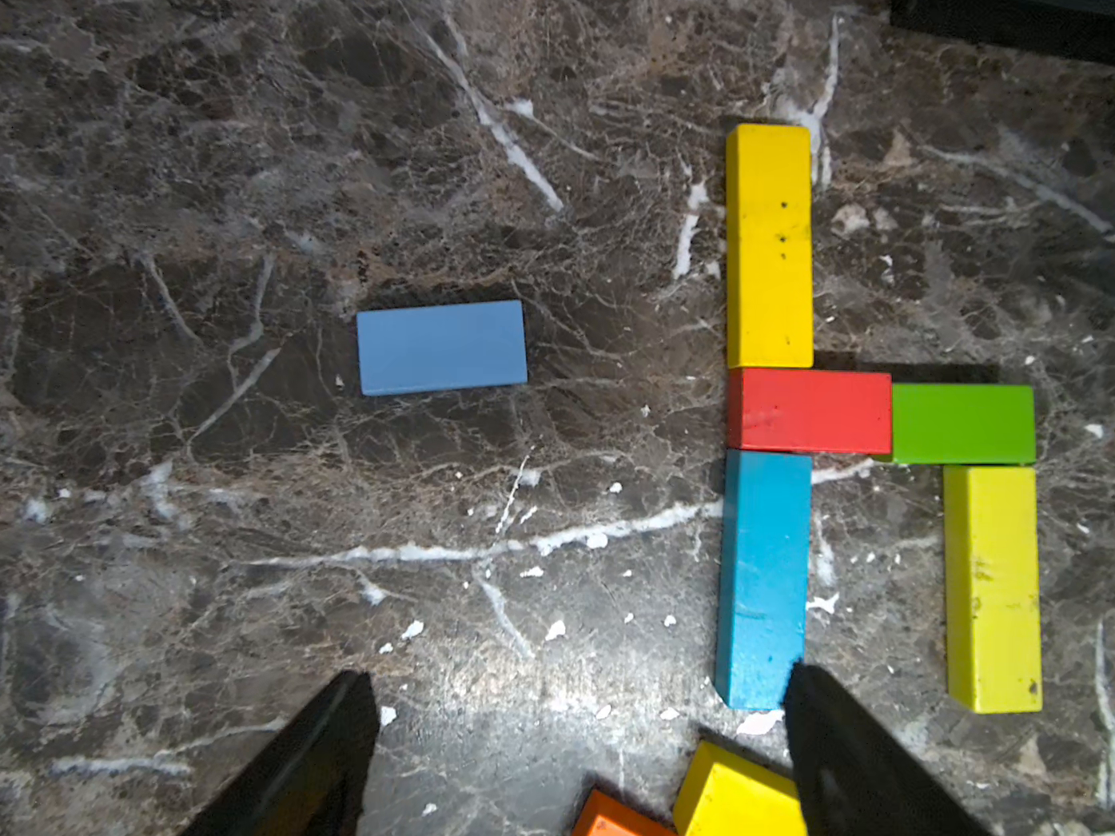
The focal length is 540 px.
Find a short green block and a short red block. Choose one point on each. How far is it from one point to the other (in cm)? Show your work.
Short green block: pixel (955, 422), depth ≈ 21.1 cm
Short red block: pixel (795, 412), depth ≈ 20.6 cm
Gap across the image ≈ 6.5 cm
Depth gap = 21.1 - 20.6 = 0.5 cm
Total distance = sqrt(gap across the image^2 + depth gap^2) = sqrt(6.5^2 + 0.5^2) = 6.5 cm
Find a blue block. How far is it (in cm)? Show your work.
Location: (459, 345)
Opposite edges: (359, 354), (524, 341)
Apparent size = sqrt((524 - 359)^2 + (354 - 341)^2) = 166 px
Actual size ≈ 6.0 cm
Depth = focal length * actual size / apparent size = 540 * 6.0 / 166 = 19.5 cm
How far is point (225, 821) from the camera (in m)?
0.063
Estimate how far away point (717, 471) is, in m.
0.218
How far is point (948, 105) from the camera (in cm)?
23.3
